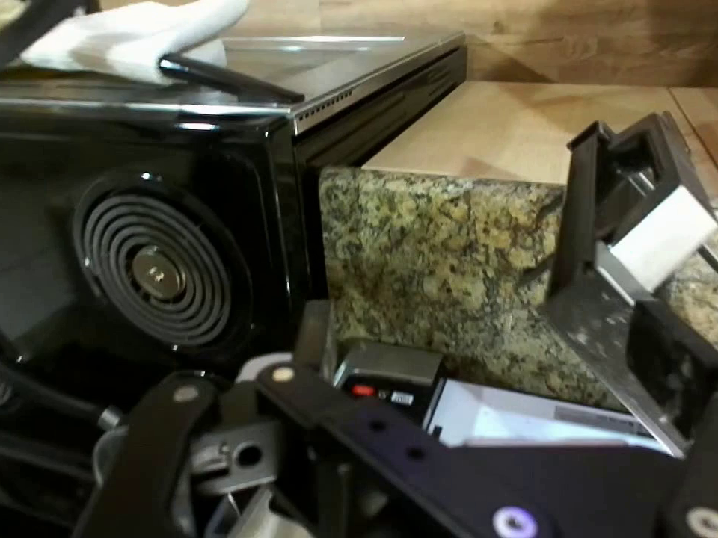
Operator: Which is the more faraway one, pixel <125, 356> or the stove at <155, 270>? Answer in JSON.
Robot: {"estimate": "pixel <125, 356>"}
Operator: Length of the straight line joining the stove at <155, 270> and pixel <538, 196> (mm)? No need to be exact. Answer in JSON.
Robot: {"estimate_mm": 408}
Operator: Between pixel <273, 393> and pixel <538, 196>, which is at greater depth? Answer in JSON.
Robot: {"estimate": "pixel <538, 196>"}
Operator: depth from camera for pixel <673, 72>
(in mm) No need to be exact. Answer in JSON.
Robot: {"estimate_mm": 1055}
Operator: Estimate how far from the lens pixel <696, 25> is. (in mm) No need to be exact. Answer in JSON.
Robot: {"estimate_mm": 1005}
